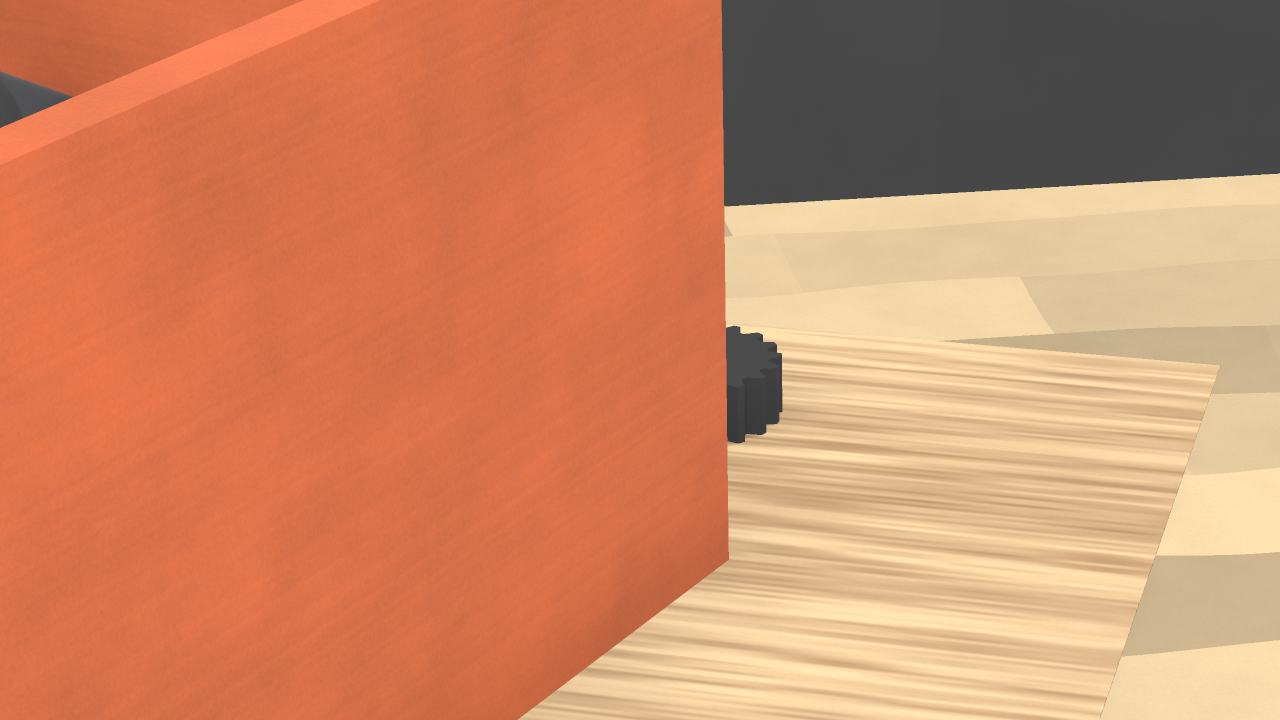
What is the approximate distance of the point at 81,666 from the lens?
1.986ft

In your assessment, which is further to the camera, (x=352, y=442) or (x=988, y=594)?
(x=988, y=594)

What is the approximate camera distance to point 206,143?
0.61 meters

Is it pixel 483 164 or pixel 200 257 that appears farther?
pixel 483 164

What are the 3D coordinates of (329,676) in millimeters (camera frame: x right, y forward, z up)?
(-61, 674, -62)

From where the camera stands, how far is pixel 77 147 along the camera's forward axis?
57.9 cm

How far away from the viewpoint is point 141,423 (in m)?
0.61

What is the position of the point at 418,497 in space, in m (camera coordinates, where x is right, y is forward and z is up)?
(-0.044, 0.690, -0.028)

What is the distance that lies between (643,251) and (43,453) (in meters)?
0.20

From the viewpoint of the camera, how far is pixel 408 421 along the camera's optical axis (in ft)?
2.23

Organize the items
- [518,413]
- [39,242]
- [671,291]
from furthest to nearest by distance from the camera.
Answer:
[671,291]
[518,413]
[39,242]

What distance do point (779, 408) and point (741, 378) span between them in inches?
0.89

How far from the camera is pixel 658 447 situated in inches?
30.36

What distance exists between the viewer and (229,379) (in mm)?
628

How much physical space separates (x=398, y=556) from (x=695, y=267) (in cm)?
11.9

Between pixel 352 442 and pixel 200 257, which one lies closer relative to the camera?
pixel 200 257

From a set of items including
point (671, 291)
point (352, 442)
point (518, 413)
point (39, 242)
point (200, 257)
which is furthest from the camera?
point (671, 291)

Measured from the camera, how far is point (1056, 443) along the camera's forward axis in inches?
34.21

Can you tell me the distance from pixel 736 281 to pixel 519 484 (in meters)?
0.27

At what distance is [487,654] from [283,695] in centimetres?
7.2

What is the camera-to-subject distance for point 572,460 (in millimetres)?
739

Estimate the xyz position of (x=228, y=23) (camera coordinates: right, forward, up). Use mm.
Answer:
(-98, 819, 80)

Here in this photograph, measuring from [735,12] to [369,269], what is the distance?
2.267ft
